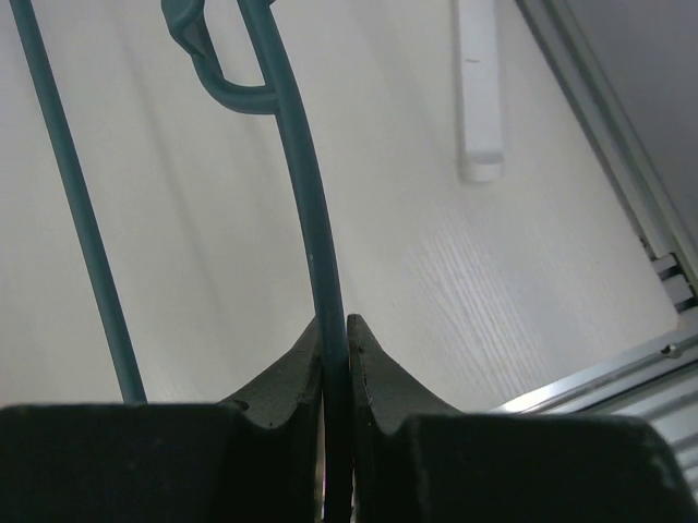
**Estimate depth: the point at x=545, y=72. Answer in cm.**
It's roughly 35.4 centimetres from the lens.

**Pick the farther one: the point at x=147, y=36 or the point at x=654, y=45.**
The point at x=147, y=36 is more distant.

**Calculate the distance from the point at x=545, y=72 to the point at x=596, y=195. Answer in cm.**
Roughly 11.1 centimetres in a straight line.

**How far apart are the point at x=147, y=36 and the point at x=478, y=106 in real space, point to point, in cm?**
~30.2 centimetres

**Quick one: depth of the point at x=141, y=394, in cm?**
Estimated at 37.5 centimetres.

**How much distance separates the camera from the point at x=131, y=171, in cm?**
It's 38.2 centimetres away.

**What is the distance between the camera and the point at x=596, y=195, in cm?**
The point at x=596, y=195 sits about 34.8 centimetres away.

